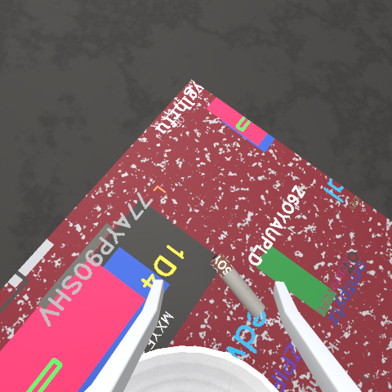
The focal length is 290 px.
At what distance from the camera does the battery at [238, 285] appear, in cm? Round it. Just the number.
18
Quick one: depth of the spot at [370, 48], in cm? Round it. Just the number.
25
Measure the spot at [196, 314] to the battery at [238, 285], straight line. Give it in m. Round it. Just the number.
0.03
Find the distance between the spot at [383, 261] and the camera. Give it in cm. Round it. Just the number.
20
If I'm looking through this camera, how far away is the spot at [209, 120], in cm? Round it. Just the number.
22
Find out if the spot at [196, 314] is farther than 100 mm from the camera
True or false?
true
